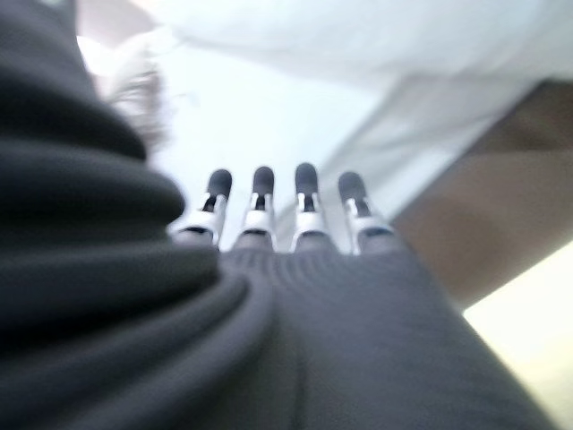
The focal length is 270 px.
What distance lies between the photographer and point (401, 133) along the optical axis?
256 millimetres

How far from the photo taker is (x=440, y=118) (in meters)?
0.232

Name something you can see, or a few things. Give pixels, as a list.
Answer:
- white sheet (269, 117)

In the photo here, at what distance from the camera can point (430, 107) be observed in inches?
9.11
